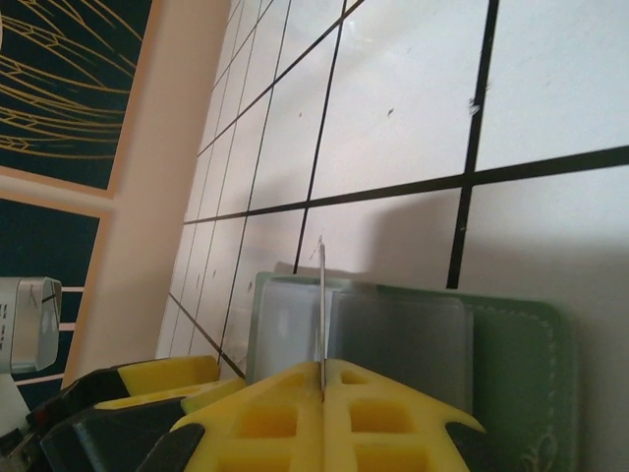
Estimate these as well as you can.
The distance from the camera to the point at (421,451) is 5.7 cm.
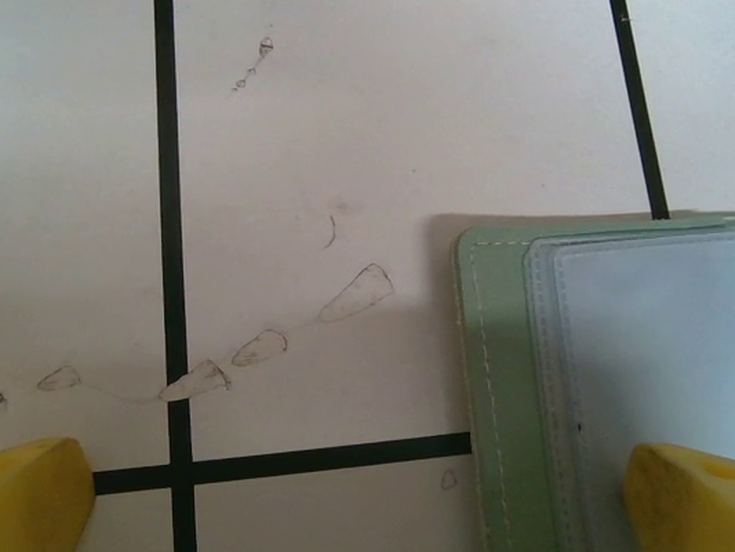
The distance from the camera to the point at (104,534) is 9.2 cm.
